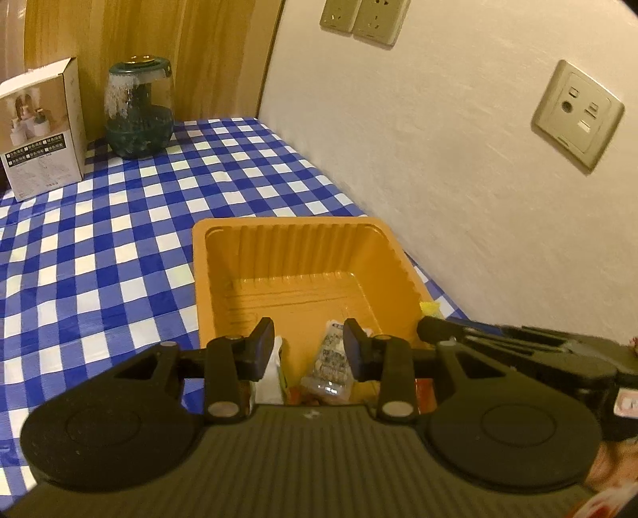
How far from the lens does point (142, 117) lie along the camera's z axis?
37.3cm

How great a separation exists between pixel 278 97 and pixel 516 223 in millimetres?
506

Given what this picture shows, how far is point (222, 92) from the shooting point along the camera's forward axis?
0.547 metres

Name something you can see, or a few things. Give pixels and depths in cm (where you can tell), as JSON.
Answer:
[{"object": "wall", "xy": [439, 159], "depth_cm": 33.6}, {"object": "clear packet", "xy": [330, 365]}, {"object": "orange tray", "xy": [303, 235], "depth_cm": 31.2}, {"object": "jar", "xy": [138, 116], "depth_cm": 36.5}, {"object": "blue checked cloth", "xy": [120, 223], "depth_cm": 32.6}, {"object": "white box", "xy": [42, 128]}]

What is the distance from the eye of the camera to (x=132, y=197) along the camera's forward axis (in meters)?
0.363

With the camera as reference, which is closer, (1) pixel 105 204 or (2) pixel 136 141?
(1) pixel 105 204

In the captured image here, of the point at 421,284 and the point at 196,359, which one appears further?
the point at 421,284

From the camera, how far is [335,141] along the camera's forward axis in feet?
1.558

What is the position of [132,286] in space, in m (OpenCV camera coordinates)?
(-0.188, 0.036, 0.273)

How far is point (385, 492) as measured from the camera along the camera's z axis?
0.037 m

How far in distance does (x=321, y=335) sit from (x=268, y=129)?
47.4cm

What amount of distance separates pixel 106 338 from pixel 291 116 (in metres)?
0.502

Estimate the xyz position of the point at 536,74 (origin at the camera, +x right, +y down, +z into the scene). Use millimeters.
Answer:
(235, -184, 198)

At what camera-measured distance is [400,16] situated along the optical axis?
0.964 feet

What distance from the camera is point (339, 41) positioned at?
39.4cm

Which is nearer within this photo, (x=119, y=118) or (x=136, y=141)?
(x=119, y=118)

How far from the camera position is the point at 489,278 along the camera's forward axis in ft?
1.047

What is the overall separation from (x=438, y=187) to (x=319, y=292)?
20.0 cm
